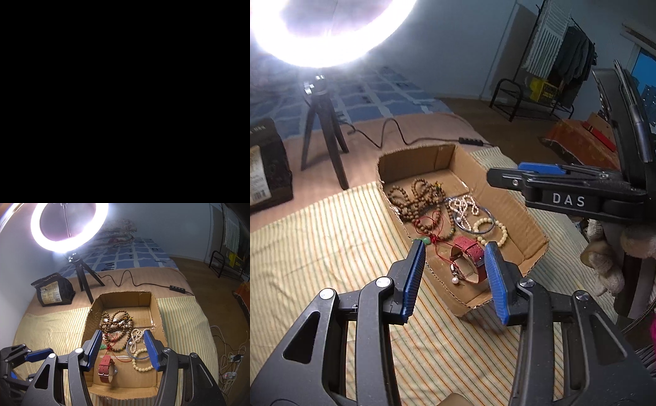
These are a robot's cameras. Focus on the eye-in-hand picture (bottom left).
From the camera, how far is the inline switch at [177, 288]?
Close to 13.2 in.
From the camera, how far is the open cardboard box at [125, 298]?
Close to 11.4 in.
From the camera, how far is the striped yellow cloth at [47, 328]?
Close to 11.8 in.
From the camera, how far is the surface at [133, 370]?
Close to 7.4 in.
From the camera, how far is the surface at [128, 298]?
Close to 11.4 in.
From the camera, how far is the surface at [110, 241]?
Close to 33.6 in.
